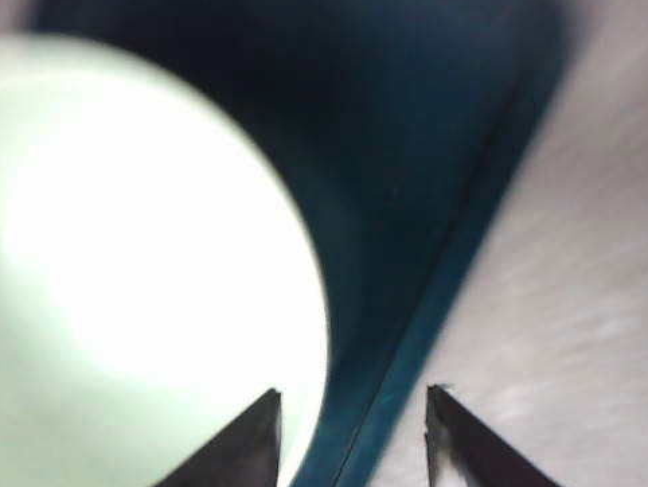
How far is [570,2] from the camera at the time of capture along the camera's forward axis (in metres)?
0.192

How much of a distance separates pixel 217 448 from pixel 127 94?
0.095 meters

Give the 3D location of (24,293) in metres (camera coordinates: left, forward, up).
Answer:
(0.095, 0.198, -0.016)

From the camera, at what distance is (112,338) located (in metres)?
0.210

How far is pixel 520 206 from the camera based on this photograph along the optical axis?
0.201 m

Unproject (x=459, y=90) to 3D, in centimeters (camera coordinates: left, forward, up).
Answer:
(-4.3, 19.5, 4.9)

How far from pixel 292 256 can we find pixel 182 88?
0.291ft

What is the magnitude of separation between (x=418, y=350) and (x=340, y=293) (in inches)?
1.29

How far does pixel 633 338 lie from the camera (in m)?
0.200

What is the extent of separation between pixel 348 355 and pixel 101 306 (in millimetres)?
85

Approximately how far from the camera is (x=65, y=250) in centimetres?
19.6

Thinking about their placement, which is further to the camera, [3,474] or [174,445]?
[174,445]

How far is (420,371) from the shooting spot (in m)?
0.205

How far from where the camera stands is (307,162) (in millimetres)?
205

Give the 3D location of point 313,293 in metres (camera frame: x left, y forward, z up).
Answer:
(0.002, 0.150, -0.013)

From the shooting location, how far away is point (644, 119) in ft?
0.635

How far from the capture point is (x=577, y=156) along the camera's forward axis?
7.77 inches

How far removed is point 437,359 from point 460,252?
3.9 centimetres

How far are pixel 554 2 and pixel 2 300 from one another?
0.195 metres
